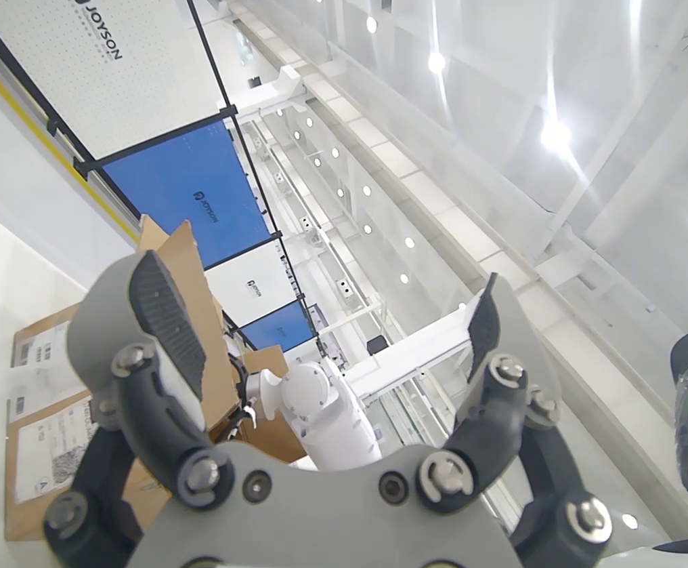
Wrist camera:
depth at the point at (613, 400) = 13.7 ft
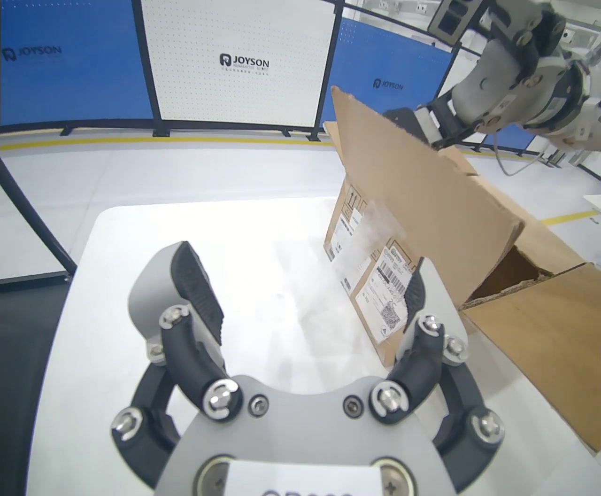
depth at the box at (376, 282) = 1.0 ft
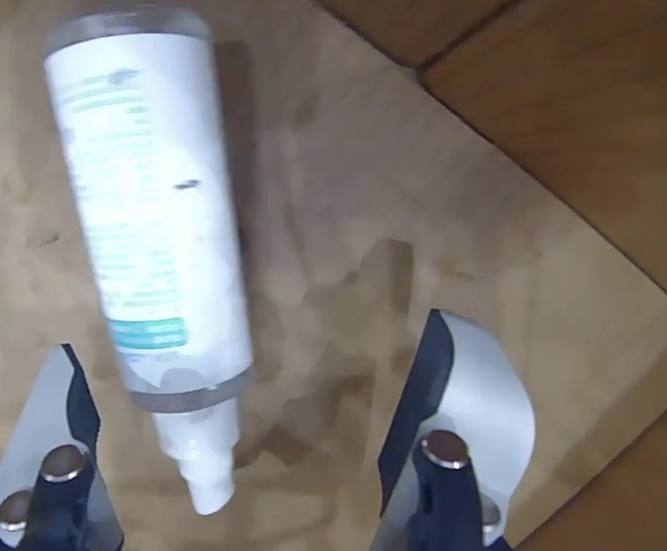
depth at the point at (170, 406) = 0.4 ft
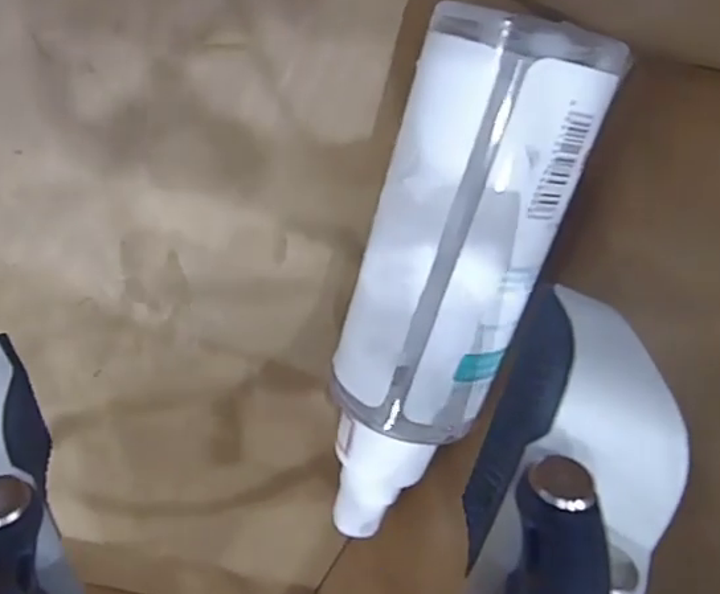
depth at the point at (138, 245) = 0.6 ft
